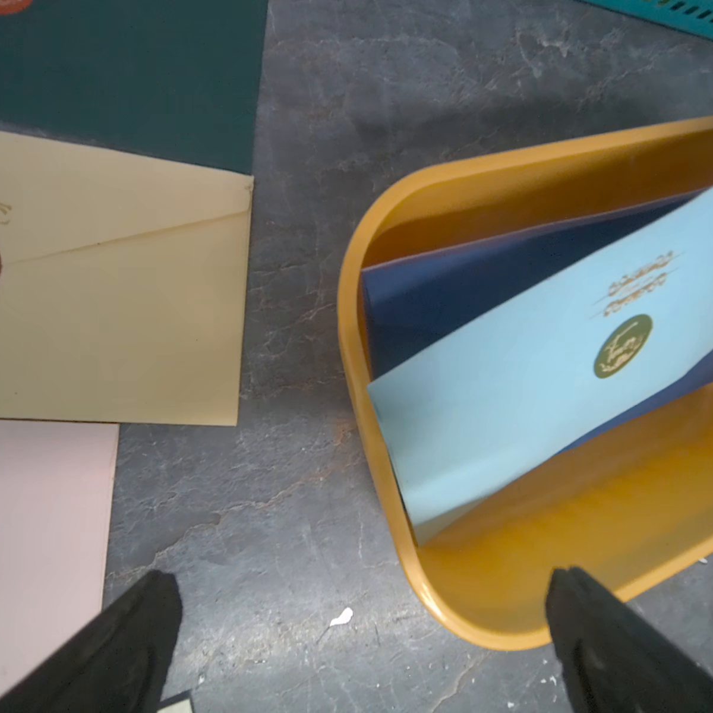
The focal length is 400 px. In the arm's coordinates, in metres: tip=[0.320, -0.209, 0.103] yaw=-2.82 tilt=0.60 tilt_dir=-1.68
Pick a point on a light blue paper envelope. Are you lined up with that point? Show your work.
Light blue paper envelope: pixel (494, 397)
Where the gripper would land if lowered vertically: (305, 488)
Offset right in the image ≈ 0.058 m
Offset up in the image ≈ 0.041 m
Image right, in the arm's axes = (cos(yaw), sin(yaw)) = (cos(-2.82), sin(-2.82)) = (-0.949, -0.316)
Image up, in the arm's axes = (-sin(yaw), cos(yaw)) = (0.316, -0.949)
Move = offset right × image right + offset up × image up = 0.058 × (-0.949, -0.316) + 0.041 × (0.316, -0.949) = (-0.042, -0.057) m
Goal = tip + move = (0.320, -0.209) + (-0.042, -0.057) = (0.278, -0.266) m
Length of the move = √((-0.042)² + (-0.057)²) = 0.071 m
Lined up (within 0.02 m)? 0.071 ≥ 0.02, so no
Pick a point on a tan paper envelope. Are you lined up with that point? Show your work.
Tan paper envelope: pixel (78, 315)
Where the gripper would land if lowered vertically: (305, 488)
Offset right in the image ≈ -0.095 m
Offset up in the image ≈ 0.073 m
Image right, in the arm's axes = (cos(yaw), sin(yaw)) = (cos(-2.82), sin(-2.82)) = (-0.949, -0.316)
Image up, in the arm's axes = (-sin(yaw), cos(yaw)) = (0.316, -0.949)
Move = offset right × image right + offset up × image up = -0.095 × (-0.949, -0.316) + 0.073 × (0.316, -0.949) = (0.113, -0.039) m
Goal = tip + move = (0.320, -0.209) + (0.113, -0.039) = (0.433, -0.248) m
Length of the move = √(0.113² + (-0.039)²) = 0.120 m
Lined up (within 0.02 m)? 0.120 ≥ 0.02, so no
